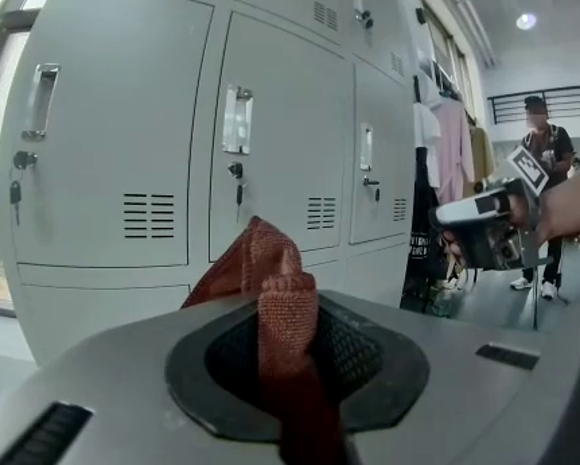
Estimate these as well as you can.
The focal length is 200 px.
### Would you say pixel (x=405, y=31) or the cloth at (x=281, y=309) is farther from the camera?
Pixel (x=405, y=31)

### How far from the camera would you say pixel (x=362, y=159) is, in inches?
16.4 inches

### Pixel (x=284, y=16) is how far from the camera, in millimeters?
254 millimeters

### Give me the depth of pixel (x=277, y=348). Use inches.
3.6 inches

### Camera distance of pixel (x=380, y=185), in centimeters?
46.4 centimeters

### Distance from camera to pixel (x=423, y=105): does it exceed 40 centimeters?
Yes

